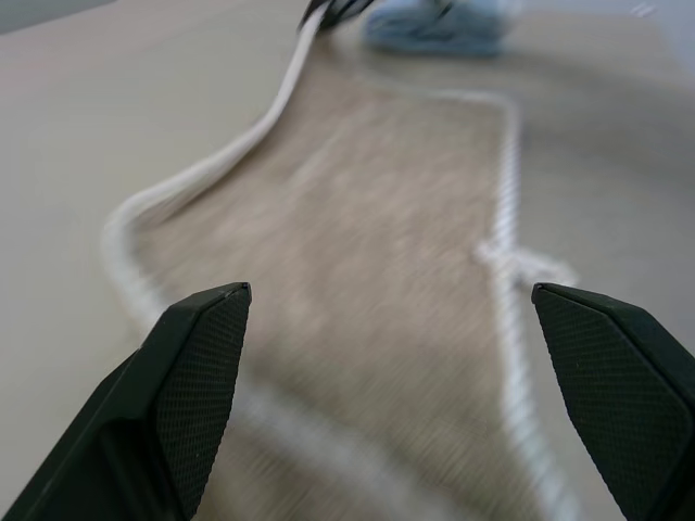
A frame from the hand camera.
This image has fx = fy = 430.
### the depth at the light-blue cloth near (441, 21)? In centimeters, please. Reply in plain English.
The light-blue cloth near (441, 21) appears at a camera distance of 40.1 cm.

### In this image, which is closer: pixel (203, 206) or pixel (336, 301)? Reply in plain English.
Comparing how far pixel (203, 206) and pixel (336, 301) are from the camera, the nearer is pixel (336, 301).

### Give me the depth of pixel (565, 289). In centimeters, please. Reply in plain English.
From the lens, pixel (565, 289) is about 9.7 cm away.

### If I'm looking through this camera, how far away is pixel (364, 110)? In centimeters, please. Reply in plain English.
From the viewpoint of this photo, pixel (364, 110) is 31.3 cm away.

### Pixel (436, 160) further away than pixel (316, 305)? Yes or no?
Yes.

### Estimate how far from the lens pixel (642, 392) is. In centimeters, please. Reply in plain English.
From the lens, pixel (642, 392) is about 6.6 cm away.

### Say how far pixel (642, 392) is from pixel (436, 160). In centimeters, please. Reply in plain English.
The distance from pixel (642, 392) to pixel (436, 160) is 21.6 cm.

